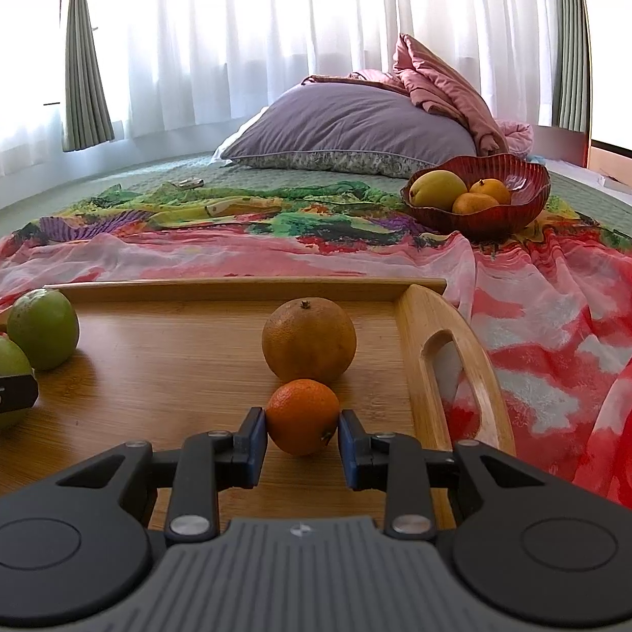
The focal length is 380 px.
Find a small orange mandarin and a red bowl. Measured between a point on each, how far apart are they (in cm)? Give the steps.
Small orange mandarin: at (302, 415), depth ~ 13.4 cm
Red bowl: at (478, 224), depth ~ 40.5 cm
Gap in the image plane ~ 25.8 cm
Depth gap = 40.5 - 13.4 = 27.1 cm
Distance = sqrt(gap in the image plane**2 + depth gap**2) = sqrt(25.8**2 + 27.1**2) = 37.4 cm
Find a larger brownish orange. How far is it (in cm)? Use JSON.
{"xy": [308, 340], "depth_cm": 19.2}
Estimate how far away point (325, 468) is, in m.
0.164
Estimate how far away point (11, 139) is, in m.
1.031
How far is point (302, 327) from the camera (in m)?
0.193
